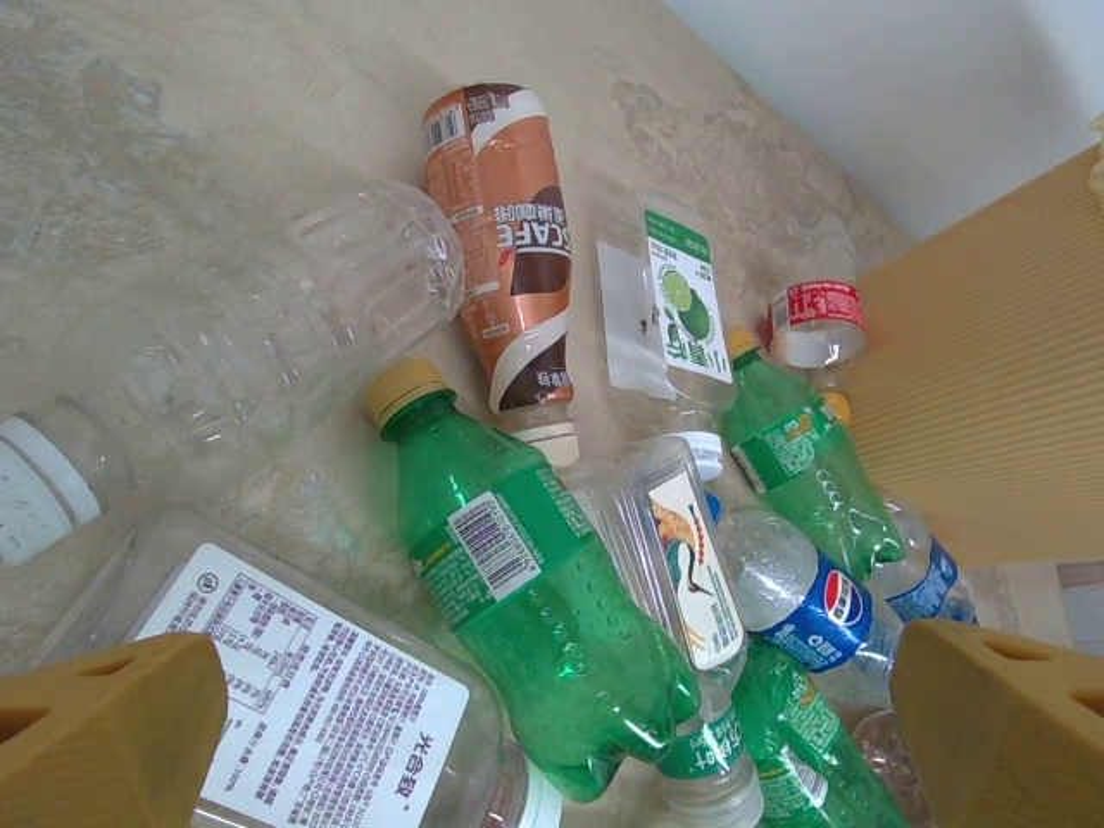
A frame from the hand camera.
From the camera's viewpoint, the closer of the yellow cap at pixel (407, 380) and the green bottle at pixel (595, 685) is the green bottle.
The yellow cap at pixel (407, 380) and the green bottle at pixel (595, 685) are 12.4 cm apart.
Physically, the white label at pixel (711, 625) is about 7.5 cm in length.
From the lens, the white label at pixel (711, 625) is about 26.2 cm away.
